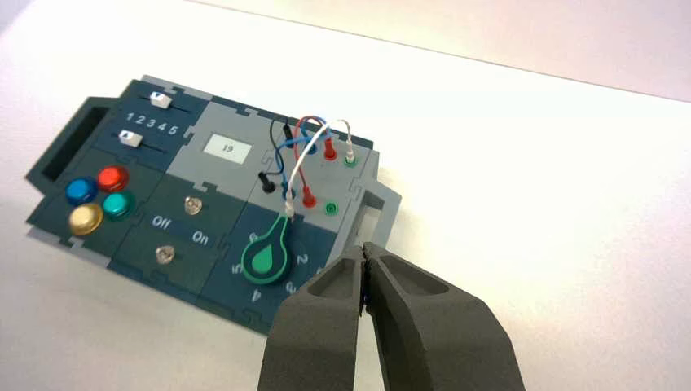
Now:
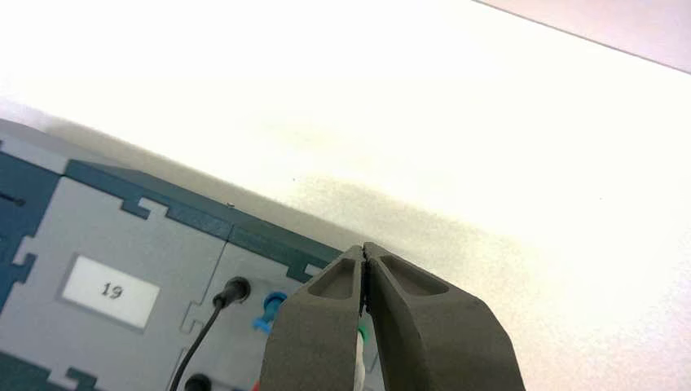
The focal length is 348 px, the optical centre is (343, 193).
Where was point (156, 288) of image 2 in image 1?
[250, 146]
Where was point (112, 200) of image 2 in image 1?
[231, 109]
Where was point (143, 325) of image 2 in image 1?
[242, 162]
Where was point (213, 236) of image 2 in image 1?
[280, 121]
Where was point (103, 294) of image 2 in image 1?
[223, 149]
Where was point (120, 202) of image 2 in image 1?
[235, 110]
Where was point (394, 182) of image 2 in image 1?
[376, 130]
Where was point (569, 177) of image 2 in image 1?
[480, 123]
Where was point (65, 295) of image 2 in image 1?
[205, 150]
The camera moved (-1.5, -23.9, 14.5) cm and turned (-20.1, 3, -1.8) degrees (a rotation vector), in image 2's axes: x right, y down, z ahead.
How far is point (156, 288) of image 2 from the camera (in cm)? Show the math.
In image 1: (250, 146)
Lens distortion: small
Corrected for the turn = (250, 146) rotated by (20.1, -3, 1.8) degrees = (221, 4)
Shift in y = 4 - 288 = -284 px
Pixels from centre = 4 - 193 = -189 px
Depth = (focal length · move down - pixels from centre · move ahead) / shift = (348 · (-23.9) - (-189) · 14.5) / (-284) = (-8317.2 - (-2740.5)) / (-284) = -5576.7 / (-284) = 19.6 cm
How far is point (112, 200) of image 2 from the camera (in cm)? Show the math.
In image 1: (231, 109)
Lens distortion: small
Corrected for the turn = (231, 109) rotated by (20.1, -3, 1.8) degrees = (194, -47)
Shift in y = -47 - 200 = -247 px
Pixels from centre = -47 - 193 = -240 px
Depth = (focal length · move down - pixels from centre · move ahead) / shift = (348 · (-23.9) - (-240) · 14.5) / (-247) = (-8317.2 - (-3480)) / (-247) = -4837.2 / (-247) = 19.6 cm
